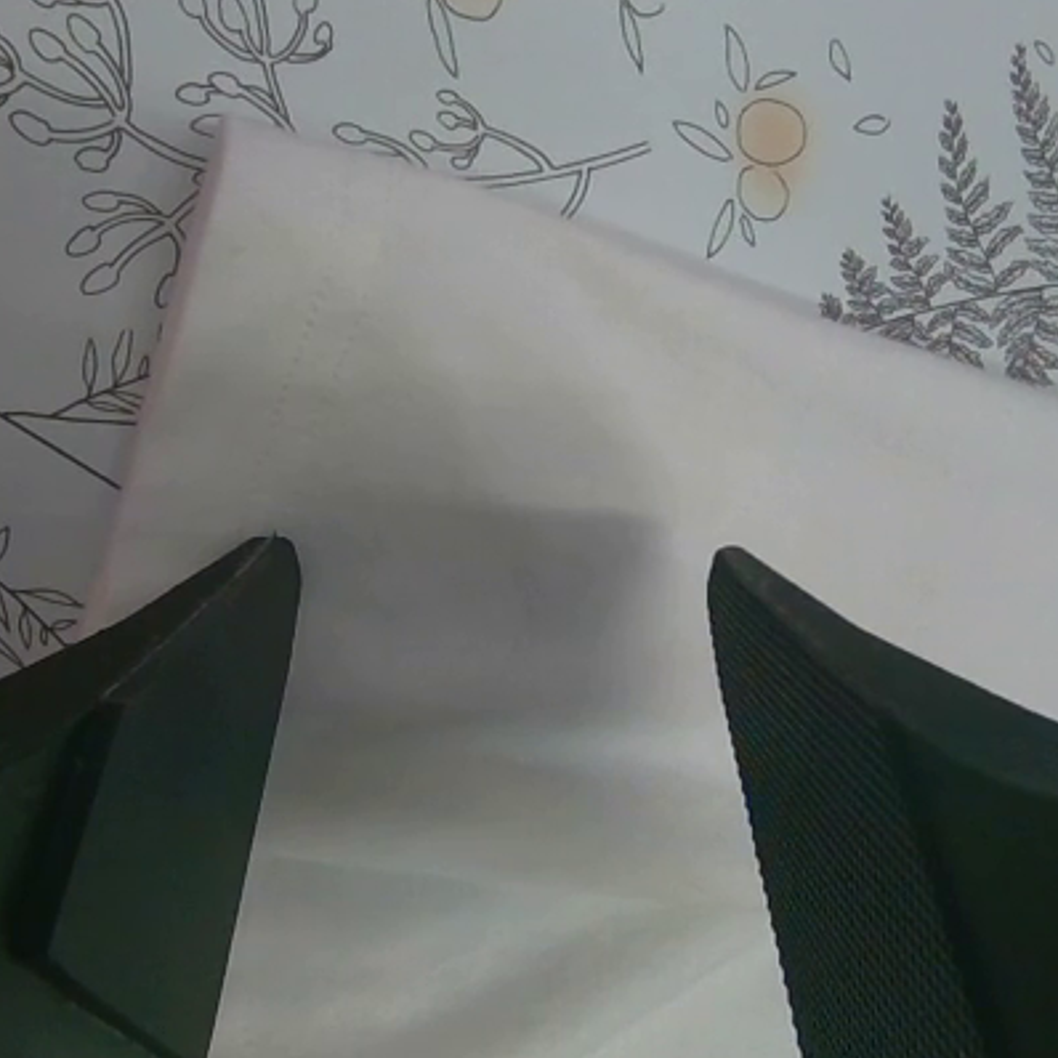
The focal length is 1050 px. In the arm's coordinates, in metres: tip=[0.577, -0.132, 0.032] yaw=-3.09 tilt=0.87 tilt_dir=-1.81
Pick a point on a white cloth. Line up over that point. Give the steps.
White cloth: pixel (551, 408)
Where the gripper would land: (468, 554)
Offset right in the picture ≈ 0.013 m
Offset up in the picture ≈ 0.022 m
Picture right, in the arm's axes = (cos(yaw), sin(yaw)) = (cos(-3.09), sin(-3.09)) = (-0.999, -0.052)
Picture up, in the arm's axes = (-sin(yaw), cos(yaw)) = (0.052, -0.999)
Move = offset right · picture right + offset up · picture up = 0.013 · (-0.999, -0.052) + 0.022 · (0.052, -0.999) = (-0.012, -0.023) m
Target = tip + move = (0.577, -0.132) + (-0.012, -0.023) = (0.565, -0.155) m
Distance to move = √((-0.012)² + (-0.023)²) = 0.026 m
Lined up before moving (within 0.02 m)? 0.026 ≥ 0.02, so no
